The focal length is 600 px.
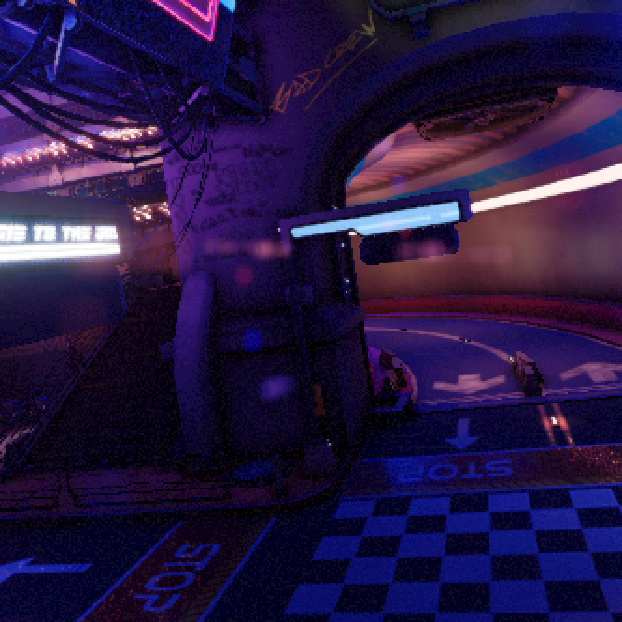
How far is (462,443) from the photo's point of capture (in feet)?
60.4

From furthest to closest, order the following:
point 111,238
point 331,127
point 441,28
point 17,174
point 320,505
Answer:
1. point 17,174
2. point 331,127
3. point 441,28
4. point 320,505
5. point 111,238

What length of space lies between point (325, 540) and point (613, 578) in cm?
585

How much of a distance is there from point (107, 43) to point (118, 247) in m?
5.85

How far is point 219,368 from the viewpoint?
19836 mm

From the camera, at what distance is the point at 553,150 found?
3227 centimetres

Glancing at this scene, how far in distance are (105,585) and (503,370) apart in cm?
1860

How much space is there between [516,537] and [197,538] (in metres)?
7.40

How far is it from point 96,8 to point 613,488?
47.9ft

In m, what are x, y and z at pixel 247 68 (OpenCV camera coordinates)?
(-1.88, -7.31, 17.26)

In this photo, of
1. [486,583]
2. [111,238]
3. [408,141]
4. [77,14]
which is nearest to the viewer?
[111,238]

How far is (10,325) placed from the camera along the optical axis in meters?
6.45

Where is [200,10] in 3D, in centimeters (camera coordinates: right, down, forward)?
(-253, -697, 1324)

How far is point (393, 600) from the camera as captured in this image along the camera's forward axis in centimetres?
1117

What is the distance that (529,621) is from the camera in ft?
32.6

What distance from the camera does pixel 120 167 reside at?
34867mm

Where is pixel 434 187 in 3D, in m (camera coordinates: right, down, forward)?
(9.81, -9.92, 46.10)

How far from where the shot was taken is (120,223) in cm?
852

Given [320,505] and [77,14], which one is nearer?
[77,14]

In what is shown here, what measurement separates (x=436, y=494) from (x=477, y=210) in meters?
33.6

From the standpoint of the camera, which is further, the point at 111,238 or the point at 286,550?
the point at 286,550

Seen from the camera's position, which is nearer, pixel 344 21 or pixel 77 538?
pixel 77 538

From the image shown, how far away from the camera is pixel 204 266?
1999 cm
